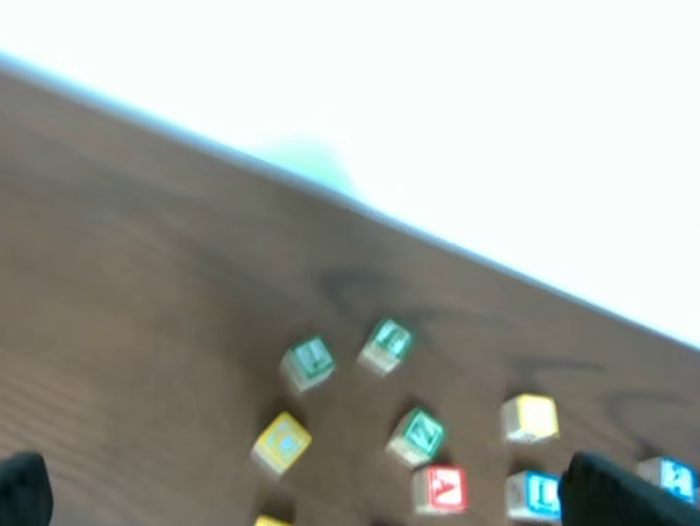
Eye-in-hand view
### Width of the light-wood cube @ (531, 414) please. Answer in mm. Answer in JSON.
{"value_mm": 42}

